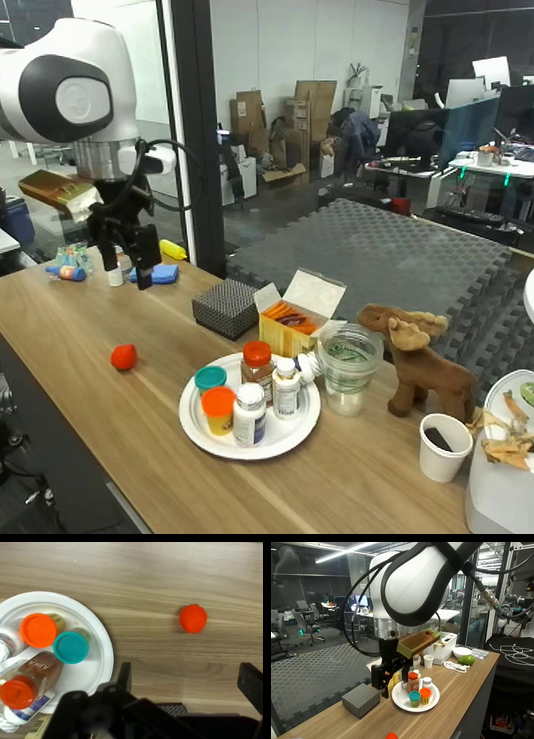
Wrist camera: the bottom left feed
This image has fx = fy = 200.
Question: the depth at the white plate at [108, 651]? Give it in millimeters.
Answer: I'd say 341 mm.

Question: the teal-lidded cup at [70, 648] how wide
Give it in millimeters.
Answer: I'd say 50 mm.

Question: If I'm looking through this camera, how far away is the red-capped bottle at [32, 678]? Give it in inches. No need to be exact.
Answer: 11 in from the camera.

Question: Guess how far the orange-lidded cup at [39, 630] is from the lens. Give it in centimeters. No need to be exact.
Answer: That's 29 cm.

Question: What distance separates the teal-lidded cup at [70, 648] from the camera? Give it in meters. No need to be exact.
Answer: Depth: 0.30 m.

